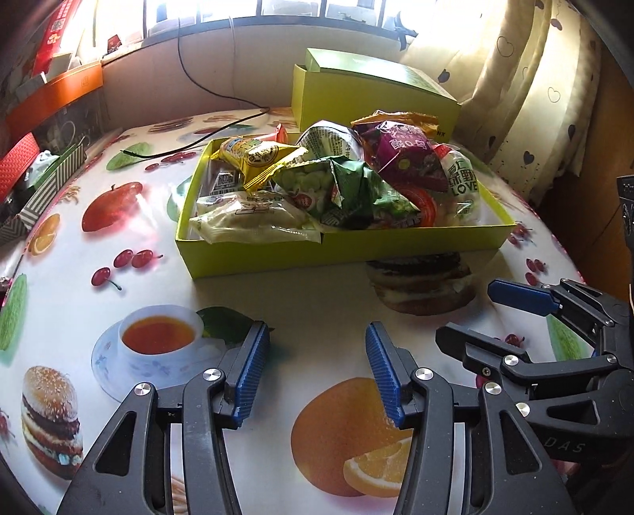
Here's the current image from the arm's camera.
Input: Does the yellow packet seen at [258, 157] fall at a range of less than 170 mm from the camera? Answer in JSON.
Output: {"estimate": true}
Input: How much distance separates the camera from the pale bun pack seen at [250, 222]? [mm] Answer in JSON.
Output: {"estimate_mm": 121}
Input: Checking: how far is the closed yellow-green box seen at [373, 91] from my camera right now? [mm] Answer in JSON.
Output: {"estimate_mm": 277}
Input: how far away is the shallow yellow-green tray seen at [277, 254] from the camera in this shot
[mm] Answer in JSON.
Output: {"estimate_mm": 141}
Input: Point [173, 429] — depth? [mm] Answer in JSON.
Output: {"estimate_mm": 87}
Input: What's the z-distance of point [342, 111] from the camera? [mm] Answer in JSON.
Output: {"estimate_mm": 300}
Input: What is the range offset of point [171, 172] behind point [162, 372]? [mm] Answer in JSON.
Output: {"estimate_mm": 124}
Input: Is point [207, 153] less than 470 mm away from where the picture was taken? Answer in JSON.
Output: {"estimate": true}
